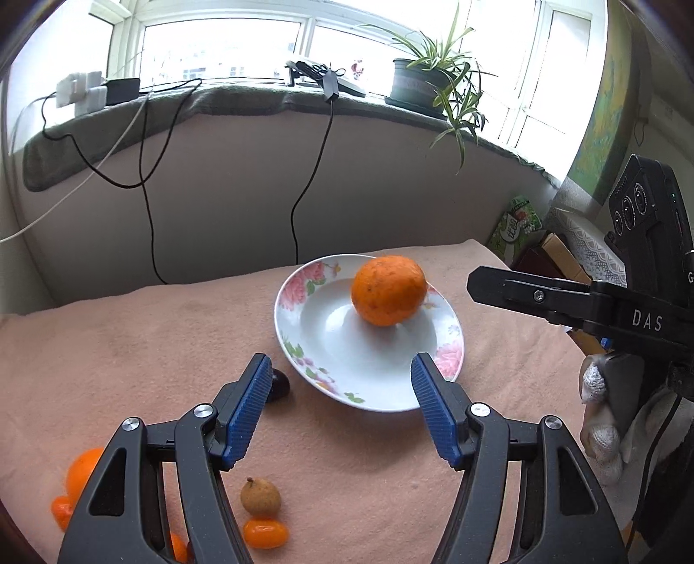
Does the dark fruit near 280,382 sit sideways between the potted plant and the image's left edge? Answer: Yes.
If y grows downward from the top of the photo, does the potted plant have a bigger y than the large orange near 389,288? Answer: No.
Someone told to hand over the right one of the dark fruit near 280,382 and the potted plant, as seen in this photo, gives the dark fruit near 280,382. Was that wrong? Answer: Yes.
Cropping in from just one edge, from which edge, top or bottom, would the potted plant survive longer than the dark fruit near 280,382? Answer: Bottom.
